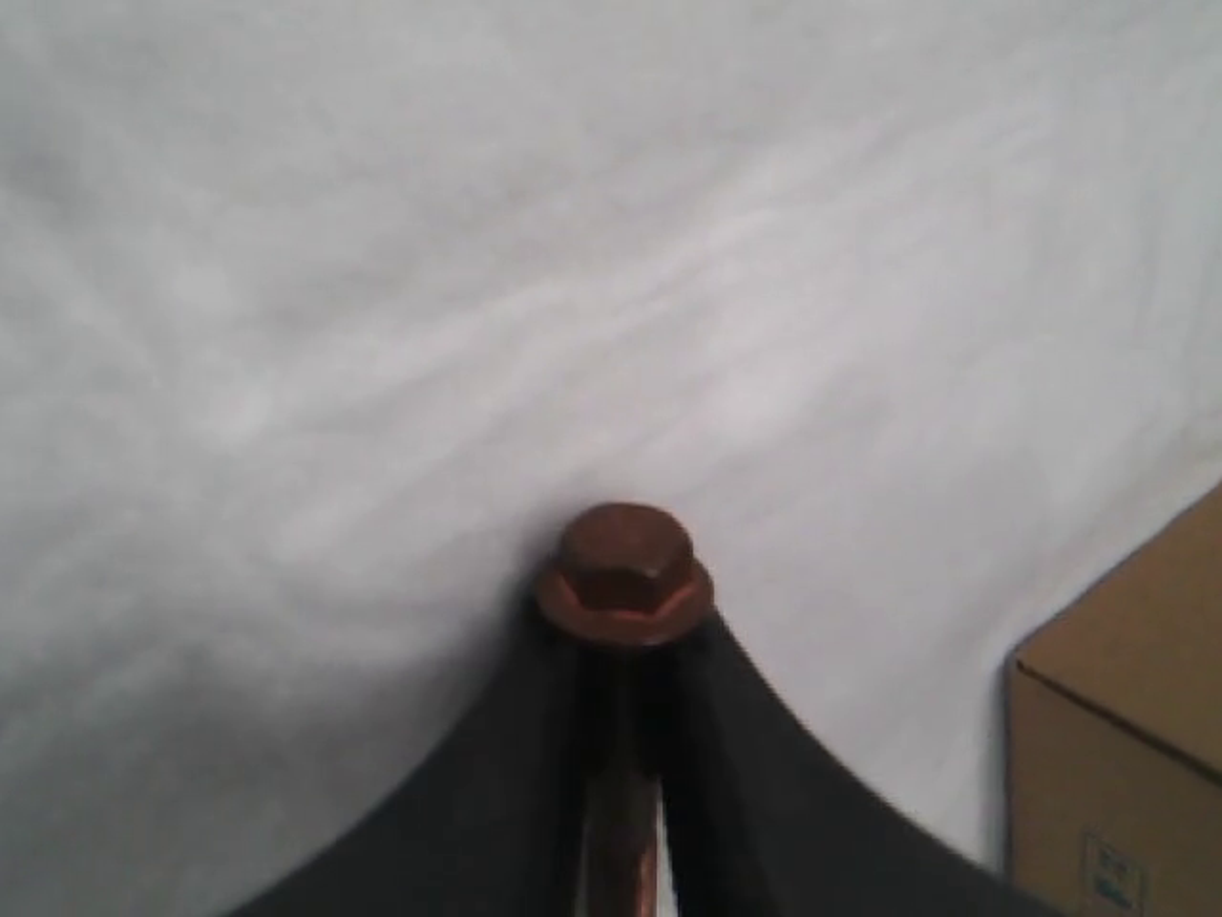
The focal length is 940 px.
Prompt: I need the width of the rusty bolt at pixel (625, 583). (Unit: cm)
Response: approximately 1.8 cm

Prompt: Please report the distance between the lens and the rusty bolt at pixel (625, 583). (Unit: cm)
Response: approximately 9.9 cm

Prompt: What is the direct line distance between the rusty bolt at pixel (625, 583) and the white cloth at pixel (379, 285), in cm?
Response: approximately 3.9 cm

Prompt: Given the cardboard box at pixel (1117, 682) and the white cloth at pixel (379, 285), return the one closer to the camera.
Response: the white cloth

